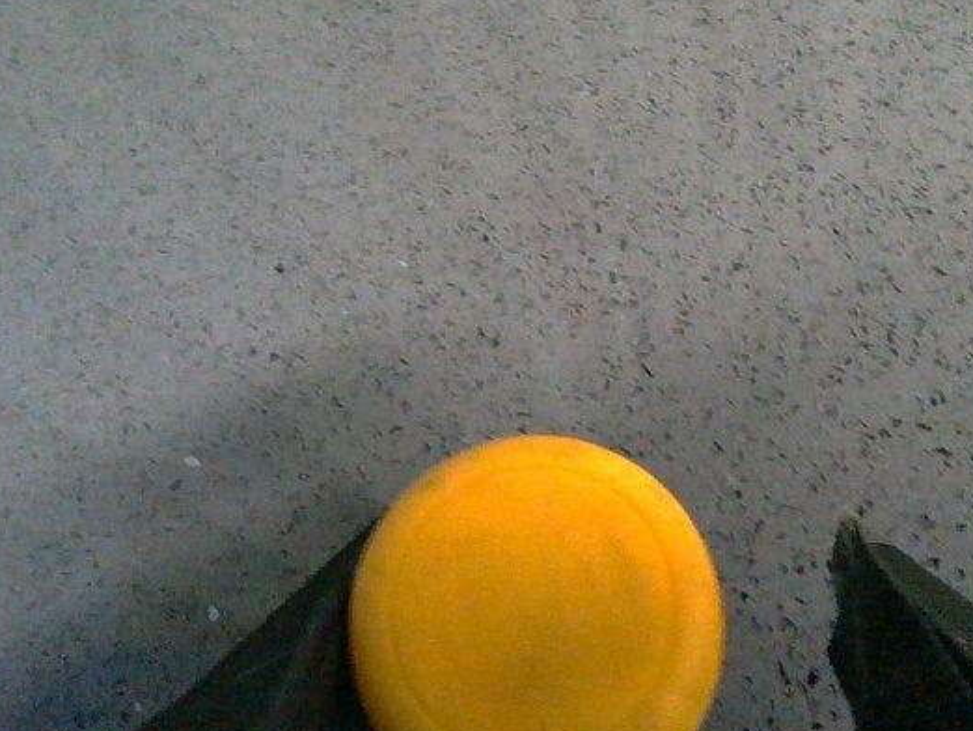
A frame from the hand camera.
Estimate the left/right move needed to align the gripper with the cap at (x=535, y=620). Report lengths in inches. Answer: Something like 0.4 in left.
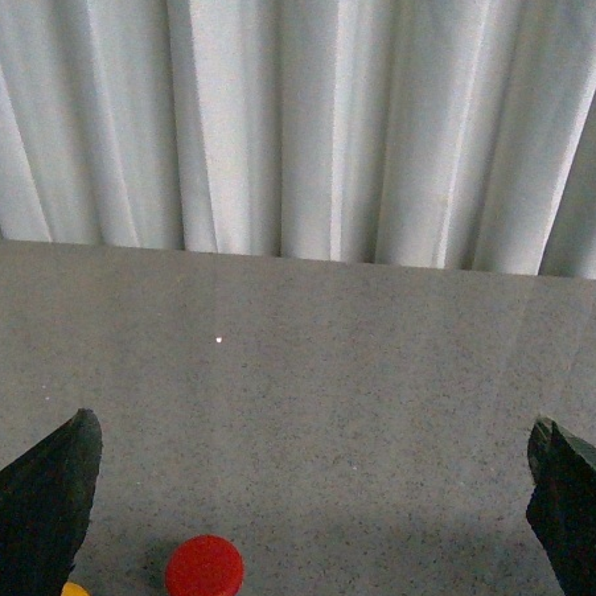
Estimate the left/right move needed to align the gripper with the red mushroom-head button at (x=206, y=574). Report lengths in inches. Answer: Something like 1.4 in left.
